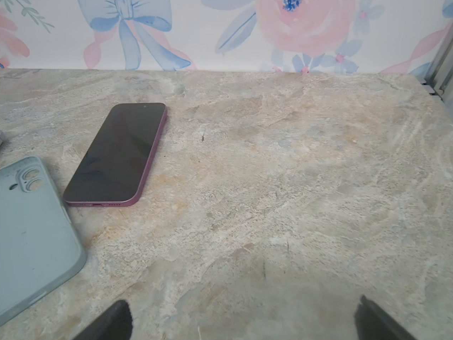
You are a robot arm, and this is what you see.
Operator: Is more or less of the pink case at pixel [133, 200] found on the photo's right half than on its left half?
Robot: Less
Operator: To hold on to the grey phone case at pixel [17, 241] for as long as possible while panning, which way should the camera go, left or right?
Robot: Left
